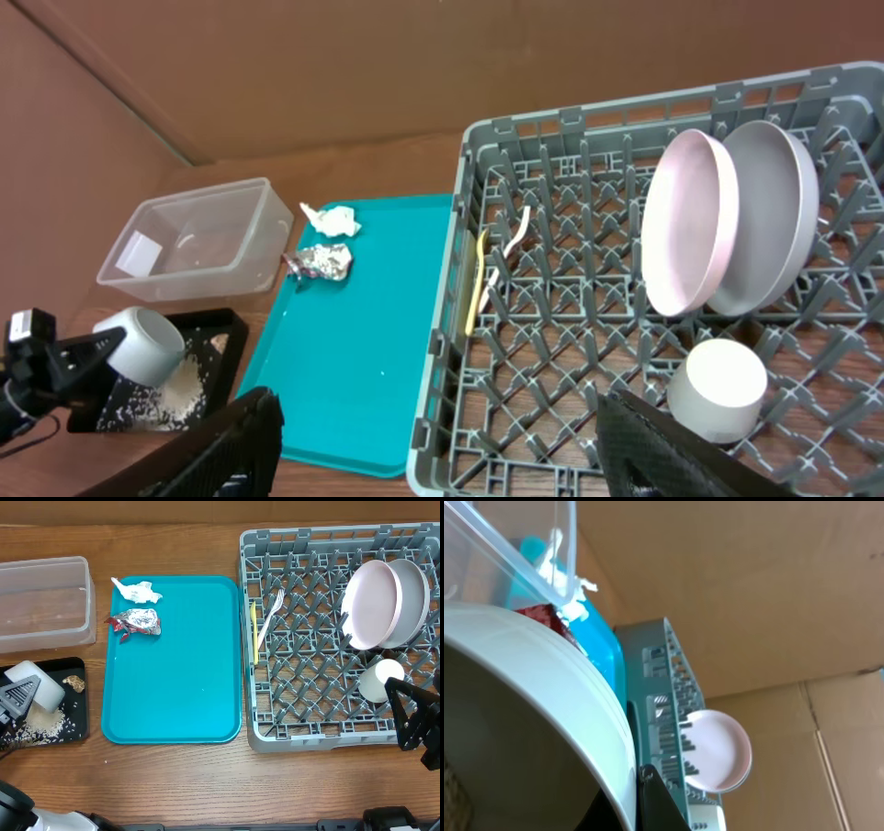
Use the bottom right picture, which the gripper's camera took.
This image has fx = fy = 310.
- distance from camera to the point at (447, 721)?
A: 8.3 inches
B: 4.1 inches
- B
- Need depth of the point at (736, 574) from the camera.
A: 42.5 inches
B: 27.5 inches
C: 11.5 inches
D: 17.8 inches
- B
- From the camera, how far is the point at (741, 593)?
A: 46.5 inches
B: 29.7 inches
C: 18.9 inches
D: 12.1 inches
- B
